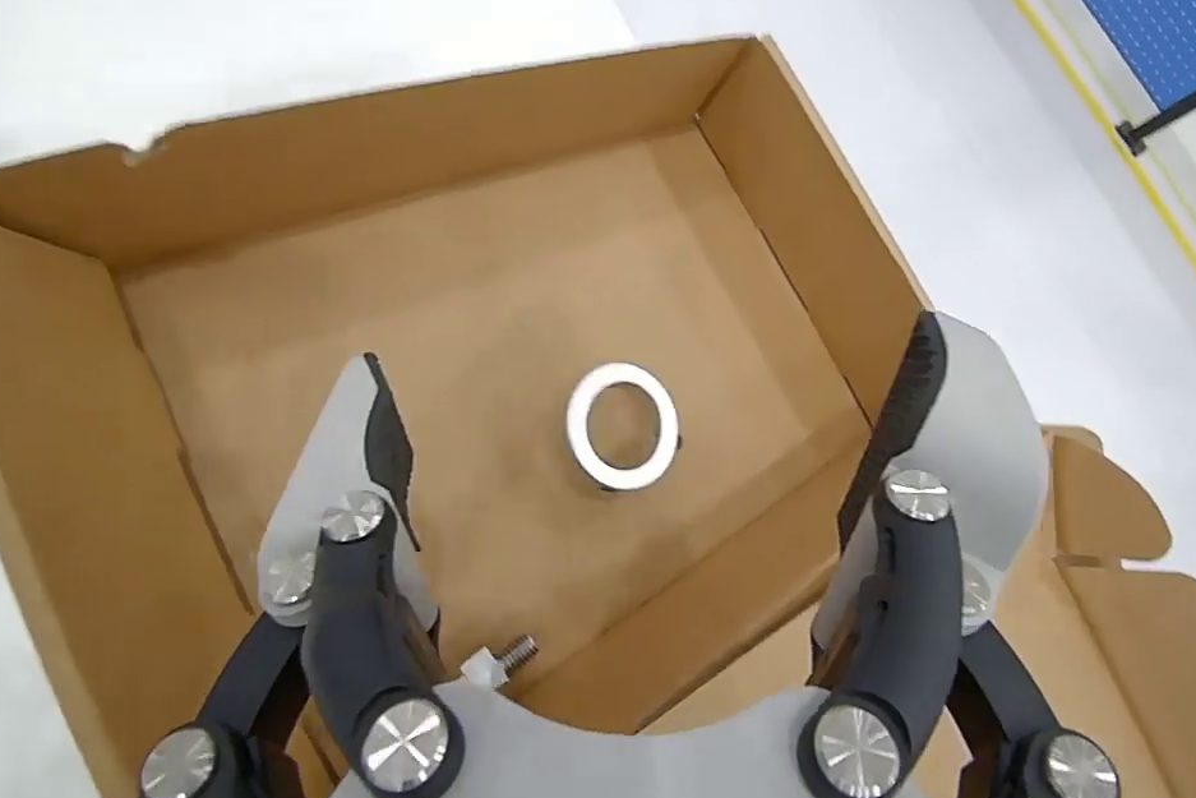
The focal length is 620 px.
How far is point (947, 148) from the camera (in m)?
1.576
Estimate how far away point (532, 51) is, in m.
0.320
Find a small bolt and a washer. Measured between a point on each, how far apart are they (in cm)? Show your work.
Small bolt: pixel (503, 660), depth ≈ 22.2 cm
Washer: pixel (577, 424), depth ≈ 25.7 cm
Gap across the image ≈ 8.2 cm
Depth gap = 25.7 - 22.2 = 3.5 cm
Straight-line distance = sqrt(gap across the image^2 + depth gap^2) = sqrt(8.2^2 + 3.5^2) = 8.9 cm
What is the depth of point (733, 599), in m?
0.218
